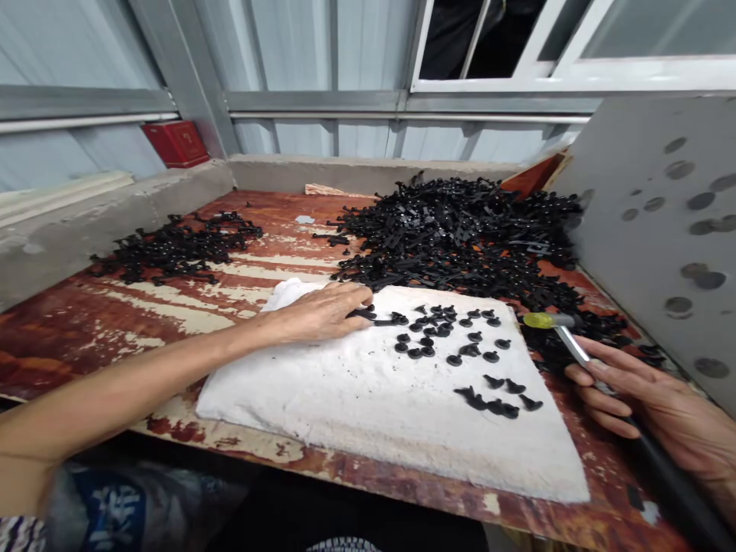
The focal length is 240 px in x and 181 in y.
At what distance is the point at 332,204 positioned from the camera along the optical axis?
70.1cm

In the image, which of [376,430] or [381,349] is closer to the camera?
[376,430]

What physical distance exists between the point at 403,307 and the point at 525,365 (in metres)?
0.155

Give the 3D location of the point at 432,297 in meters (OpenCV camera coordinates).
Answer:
(0.094, 0.043, 0.371)

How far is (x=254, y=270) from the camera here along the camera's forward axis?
0.429 meters

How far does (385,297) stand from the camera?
368 mm

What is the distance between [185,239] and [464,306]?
538mm

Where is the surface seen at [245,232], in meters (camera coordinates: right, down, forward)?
(-0.283, -0.131, 0.520)

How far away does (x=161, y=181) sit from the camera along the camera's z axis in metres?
0.538

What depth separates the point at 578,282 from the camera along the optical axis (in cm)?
47.2

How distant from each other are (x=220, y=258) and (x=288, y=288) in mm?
192

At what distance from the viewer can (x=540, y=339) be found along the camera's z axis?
34.4 cm

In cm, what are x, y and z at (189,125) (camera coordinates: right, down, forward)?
(-50.3, -56.1, 61.8)

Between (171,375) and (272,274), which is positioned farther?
(272,274)

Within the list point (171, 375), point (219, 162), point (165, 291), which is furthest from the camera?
point (219, 162)

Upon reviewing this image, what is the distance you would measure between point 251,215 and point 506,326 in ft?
2.129

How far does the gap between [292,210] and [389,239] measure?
34.2cm

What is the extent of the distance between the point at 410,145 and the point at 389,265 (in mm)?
629

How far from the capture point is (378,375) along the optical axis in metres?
0.265

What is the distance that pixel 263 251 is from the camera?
18.98 inches

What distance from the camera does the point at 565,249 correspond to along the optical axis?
528 millimetres

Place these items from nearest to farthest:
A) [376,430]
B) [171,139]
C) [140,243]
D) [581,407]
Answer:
[376,430]
[581,407]
[140,243]
[171,139]

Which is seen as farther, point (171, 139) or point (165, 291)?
point (171, 139)
